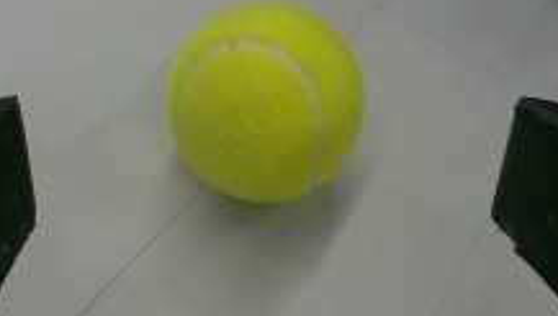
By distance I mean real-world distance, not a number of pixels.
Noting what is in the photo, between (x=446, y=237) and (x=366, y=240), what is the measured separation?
3.1cm

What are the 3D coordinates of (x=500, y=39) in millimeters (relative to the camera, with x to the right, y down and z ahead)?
(108, -58, 287)

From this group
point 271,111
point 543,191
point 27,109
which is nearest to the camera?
point 543,191

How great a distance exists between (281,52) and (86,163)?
0.294 feet

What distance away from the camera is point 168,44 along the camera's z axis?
248mm

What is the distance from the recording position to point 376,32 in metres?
0.276

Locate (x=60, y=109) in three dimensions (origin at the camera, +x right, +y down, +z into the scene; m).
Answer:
(-0.088, -0.020, 0.217)

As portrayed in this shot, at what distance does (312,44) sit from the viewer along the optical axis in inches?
6.69

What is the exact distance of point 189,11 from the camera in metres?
0.262

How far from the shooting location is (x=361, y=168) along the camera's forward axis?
225 mm

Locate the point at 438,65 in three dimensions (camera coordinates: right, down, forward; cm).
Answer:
(7.3, -4.3, 26.9)

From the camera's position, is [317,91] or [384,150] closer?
[317,91]

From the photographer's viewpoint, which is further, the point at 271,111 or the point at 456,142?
the point at 456,142

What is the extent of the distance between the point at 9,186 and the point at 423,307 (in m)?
0.150

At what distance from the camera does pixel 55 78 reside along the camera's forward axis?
0.743ft

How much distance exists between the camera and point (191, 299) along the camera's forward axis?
0.594ft

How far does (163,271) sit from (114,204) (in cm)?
3.2

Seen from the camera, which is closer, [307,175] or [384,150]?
[307,175]

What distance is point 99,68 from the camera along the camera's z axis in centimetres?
23.3

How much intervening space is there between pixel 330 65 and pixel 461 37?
0.138m

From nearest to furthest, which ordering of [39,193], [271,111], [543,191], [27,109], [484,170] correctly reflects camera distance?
[543,191], [271,111], [39,193], [27,109], [484,170]

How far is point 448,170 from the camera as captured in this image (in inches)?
9.16

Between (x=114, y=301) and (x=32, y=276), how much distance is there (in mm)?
29
